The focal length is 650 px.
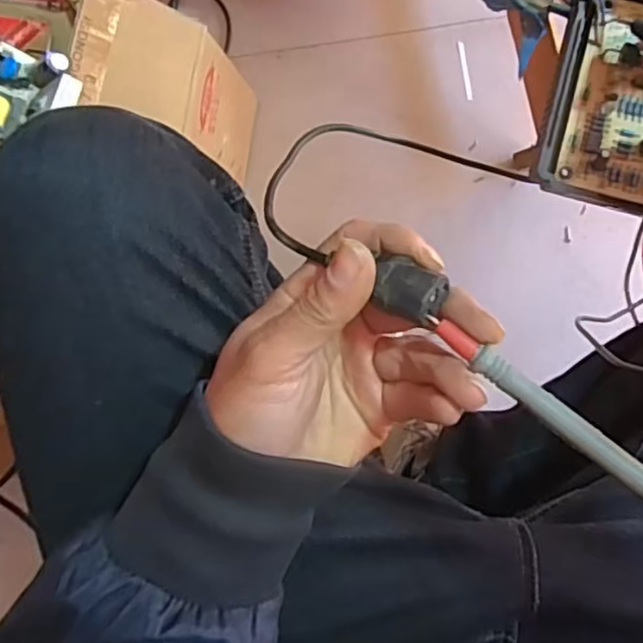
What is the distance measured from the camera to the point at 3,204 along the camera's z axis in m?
0.32

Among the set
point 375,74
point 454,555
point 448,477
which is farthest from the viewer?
point 375,74

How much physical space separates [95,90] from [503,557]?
1.376 ft

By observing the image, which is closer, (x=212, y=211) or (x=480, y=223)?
(x=212, y=211)

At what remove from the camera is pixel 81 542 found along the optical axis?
1.064 ft

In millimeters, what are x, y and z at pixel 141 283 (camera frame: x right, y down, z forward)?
(-84, -22, 328)

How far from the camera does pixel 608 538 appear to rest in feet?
1.37

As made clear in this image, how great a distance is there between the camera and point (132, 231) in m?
0.32

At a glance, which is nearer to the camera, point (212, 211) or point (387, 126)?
point (212, 211)

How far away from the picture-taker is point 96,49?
1.555 feet

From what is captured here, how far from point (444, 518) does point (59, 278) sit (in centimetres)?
24.6

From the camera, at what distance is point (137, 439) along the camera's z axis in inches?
13.48

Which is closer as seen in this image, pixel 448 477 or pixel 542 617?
pixel 542 617

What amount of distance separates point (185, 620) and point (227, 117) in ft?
1.68

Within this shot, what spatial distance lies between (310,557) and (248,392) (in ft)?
0.43

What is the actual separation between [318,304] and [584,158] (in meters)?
0.13

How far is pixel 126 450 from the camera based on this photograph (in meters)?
0.34

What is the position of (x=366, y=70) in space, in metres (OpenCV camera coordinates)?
(0.057, -0.323, 0.787)

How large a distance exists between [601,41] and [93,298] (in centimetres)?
25.9

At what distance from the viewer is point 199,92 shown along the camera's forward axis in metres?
0.57

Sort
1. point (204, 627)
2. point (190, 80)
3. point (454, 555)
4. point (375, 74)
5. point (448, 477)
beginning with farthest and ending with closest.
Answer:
point (375, 74) > point (448, 477) > point (190, 80) > point (454, 555) > point (204, 627)

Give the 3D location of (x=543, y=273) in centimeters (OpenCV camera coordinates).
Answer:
(28.7, -6.5, 81.7)

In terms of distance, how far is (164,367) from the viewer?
33.8cm
